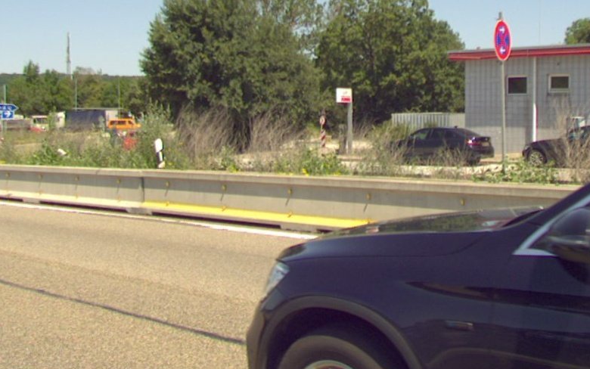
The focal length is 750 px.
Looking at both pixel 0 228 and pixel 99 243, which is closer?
pixel 99 243

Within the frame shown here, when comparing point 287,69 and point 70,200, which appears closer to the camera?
point 70,200

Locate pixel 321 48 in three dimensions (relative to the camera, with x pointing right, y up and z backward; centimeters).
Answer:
(249, 1236, -6982)

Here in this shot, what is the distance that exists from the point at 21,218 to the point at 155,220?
2.70m

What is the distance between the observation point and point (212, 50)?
39.1m

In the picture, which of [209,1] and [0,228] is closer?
[0,228]

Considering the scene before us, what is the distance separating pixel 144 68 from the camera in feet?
135

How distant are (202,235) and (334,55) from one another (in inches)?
2276

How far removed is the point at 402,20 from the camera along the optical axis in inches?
2462

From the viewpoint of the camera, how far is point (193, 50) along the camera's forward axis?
1541 inches

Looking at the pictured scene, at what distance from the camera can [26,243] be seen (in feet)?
35.7

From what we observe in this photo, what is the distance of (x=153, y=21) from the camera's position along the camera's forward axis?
1677 inches

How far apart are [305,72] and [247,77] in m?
5.33

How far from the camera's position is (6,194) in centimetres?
1756

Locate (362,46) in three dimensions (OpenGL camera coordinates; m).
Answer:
(6.28, 12.55, -69.46)

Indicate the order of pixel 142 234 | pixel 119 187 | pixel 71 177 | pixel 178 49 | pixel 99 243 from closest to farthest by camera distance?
pixel 99 243 → pixel 142 234 → pixel 119 187 → pixel 71 177 → pixel 178 49

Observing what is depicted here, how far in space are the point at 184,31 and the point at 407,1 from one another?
28.5 meters

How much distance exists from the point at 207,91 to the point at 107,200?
2395 centimetres

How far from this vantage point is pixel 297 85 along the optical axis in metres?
43.3

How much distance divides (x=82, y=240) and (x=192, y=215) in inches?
89.6

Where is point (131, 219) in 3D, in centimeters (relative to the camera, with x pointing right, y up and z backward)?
(-294, -60, -1373)

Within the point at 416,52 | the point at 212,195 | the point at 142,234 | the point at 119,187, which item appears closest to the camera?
the point at 142,234

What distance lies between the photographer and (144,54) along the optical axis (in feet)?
131
